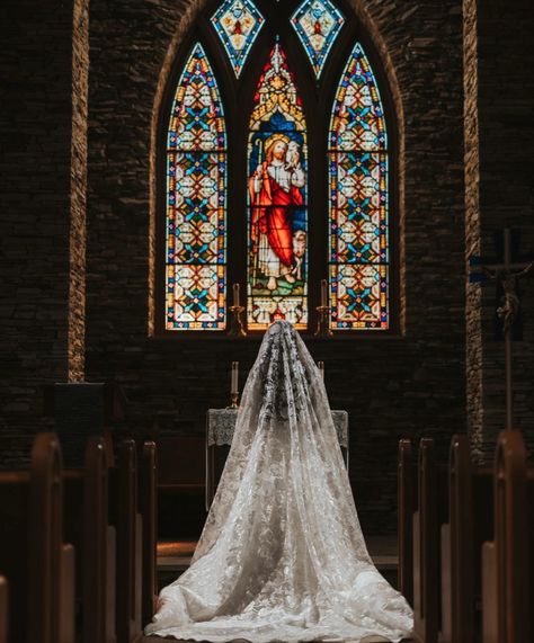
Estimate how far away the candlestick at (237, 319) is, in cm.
1246.9
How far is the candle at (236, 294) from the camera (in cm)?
1226.6
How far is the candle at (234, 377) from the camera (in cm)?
1037.5
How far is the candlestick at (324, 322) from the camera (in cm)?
1249.2
